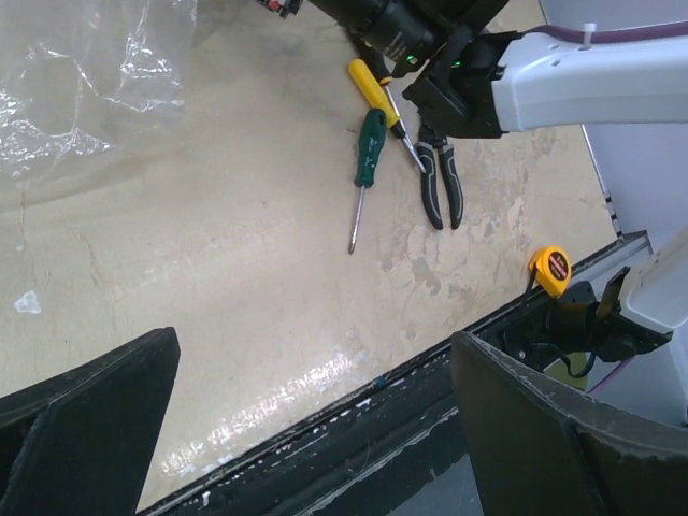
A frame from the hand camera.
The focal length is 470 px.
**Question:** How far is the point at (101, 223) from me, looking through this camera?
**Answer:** Approximately 36.9 cm.

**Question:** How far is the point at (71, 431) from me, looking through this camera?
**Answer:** Approximately 8.6 cm.

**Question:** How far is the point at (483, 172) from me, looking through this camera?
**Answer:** Approximately 60.3 cm.

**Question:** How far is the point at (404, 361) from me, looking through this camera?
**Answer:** Approximately 50.2 cm.

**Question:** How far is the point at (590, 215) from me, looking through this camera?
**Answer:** Approximately 71.3 cm.

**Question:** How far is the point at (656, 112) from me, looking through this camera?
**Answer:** Approximately 30.8 cm.

